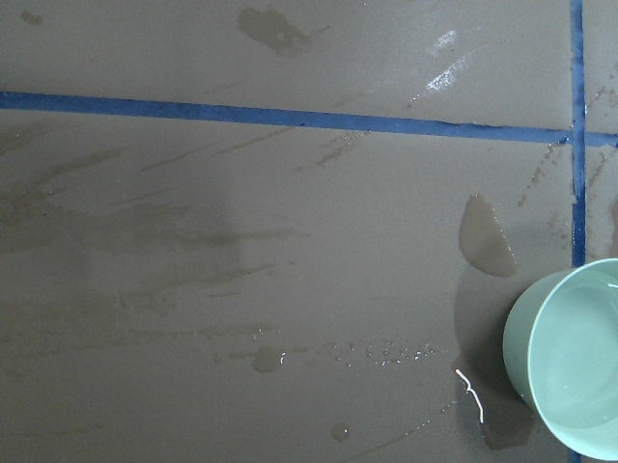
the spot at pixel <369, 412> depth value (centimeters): 28.8
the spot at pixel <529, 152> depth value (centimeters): 31.1
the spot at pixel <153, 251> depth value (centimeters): 27.0
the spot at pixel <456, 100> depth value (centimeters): 30.3
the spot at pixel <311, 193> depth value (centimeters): 28.6
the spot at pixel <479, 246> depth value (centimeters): 30.3
